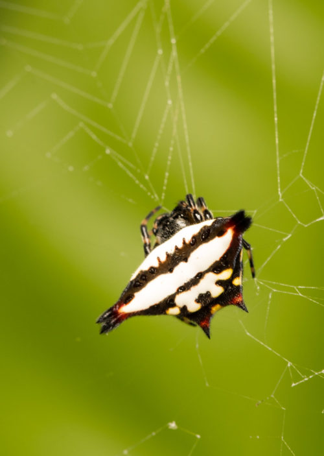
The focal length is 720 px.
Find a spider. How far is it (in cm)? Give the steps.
Location: (186, 267)
Edge pixels: (101, 332), (249, 216)
Size in pixels = sqrt((249 - 101)**2 + (332 - 216)**2) = 188 px
True size ~ 1.0 cm
Depth = focal length * true size / size in pixels = 720 * 1.0 / 188 = 3.8 cm
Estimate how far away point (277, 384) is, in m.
0.044
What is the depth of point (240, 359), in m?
0.044
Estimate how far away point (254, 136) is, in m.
0.046
